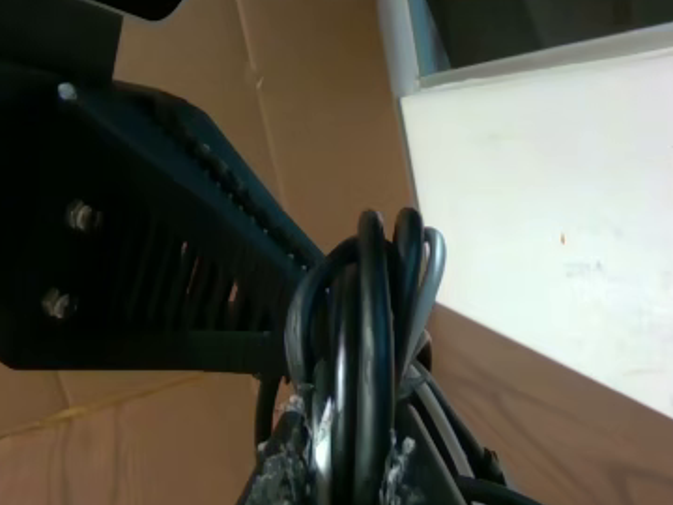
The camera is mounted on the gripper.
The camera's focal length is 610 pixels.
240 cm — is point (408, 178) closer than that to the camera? yep
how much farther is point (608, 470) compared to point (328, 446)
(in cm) 47.3 cm
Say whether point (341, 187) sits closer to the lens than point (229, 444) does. nope
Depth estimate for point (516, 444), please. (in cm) 61.9 cm
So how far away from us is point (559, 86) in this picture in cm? 64.3 cm
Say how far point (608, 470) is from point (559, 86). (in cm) 38.5 cm
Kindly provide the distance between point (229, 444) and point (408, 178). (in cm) 51.0 cm
